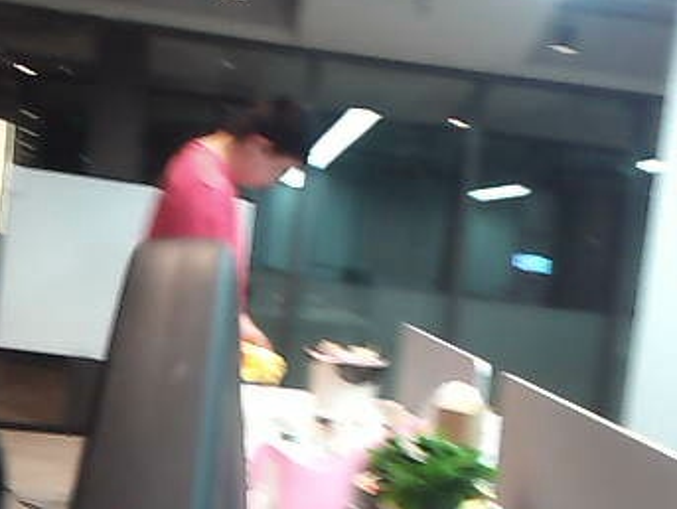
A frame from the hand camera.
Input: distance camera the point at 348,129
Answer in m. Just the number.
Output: 5.544
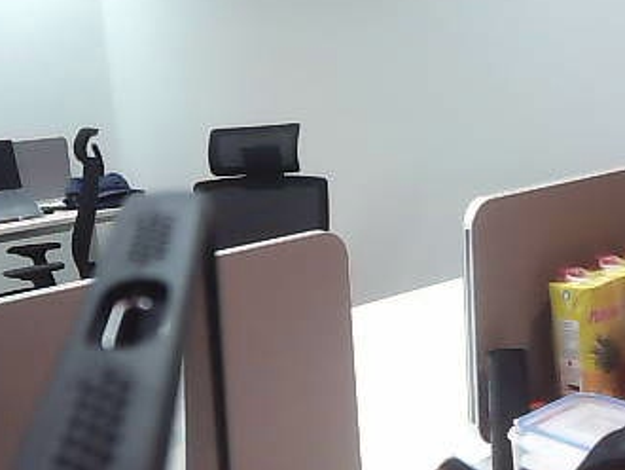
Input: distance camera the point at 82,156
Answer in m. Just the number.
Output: 3.565
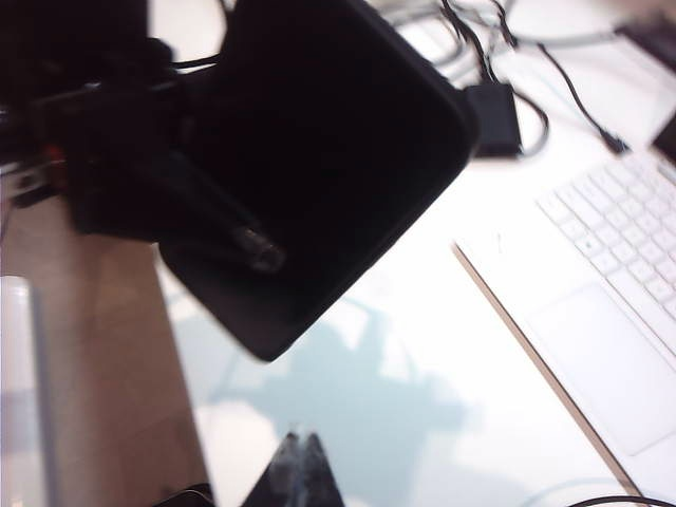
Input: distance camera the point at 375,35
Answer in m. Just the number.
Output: 0.134
